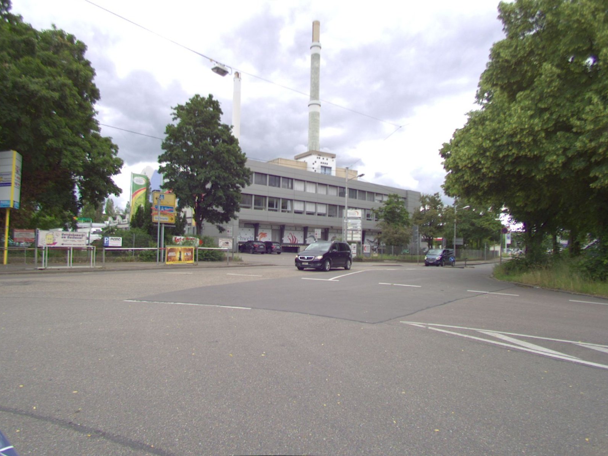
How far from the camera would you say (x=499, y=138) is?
51.9ft

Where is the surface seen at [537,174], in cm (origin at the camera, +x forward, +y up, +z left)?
(1584, 205, -922)

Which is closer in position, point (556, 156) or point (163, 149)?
point (556, 156)

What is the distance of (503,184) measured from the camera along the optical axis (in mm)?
18549

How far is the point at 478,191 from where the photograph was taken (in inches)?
717

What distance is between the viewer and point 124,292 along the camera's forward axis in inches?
374

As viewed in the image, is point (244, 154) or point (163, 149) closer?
point (163, 149)

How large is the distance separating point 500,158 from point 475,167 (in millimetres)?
2879

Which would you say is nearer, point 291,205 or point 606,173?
point 606,173

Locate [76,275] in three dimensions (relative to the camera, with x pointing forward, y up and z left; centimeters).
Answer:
(1375, -175, 863)

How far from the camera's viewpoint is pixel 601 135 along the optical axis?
13.4 meters

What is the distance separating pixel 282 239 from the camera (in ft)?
192

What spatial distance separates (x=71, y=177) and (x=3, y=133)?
14.5ft

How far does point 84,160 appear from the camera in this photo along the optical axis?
719 inches

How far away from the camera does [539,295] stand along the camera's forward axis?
510 inches

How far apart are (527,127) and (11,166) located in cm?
2151

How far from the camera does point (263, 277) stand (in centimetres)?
1474

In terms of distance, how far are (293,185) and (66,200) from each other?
39559 mm

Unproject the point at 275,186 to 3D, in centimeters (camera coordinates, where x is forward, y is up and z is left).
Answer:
(5505, 586, 430)

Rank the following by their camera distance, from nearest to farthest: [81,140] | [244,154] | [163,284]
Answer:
[163,284]
[81,140]
[244,154]

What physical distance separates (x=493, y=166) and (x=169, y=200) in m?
17.2

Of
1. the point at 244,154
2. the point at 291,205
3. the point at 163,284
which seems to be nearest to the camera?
the point at 163,284

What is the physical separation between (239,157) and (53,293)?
20.0 m
